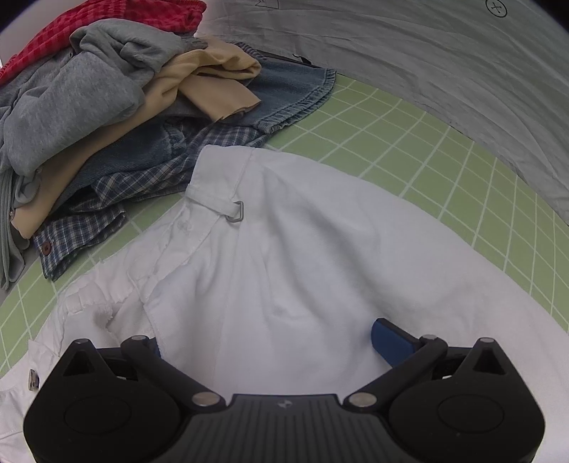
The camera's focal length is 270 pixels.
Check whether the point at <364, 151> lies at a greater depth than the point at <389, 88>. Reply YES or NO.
NO
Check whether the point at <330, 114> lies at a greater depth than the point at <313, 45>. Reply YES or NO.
NO
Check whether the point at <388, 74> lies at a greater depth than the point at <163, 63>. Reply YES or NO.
YES
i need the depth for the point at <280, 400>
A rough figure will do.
6 cm
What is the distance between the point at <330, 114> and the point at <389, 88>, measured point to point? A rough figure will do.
14 cm
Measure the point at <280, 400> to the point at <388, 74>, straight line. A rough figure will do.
43 cm
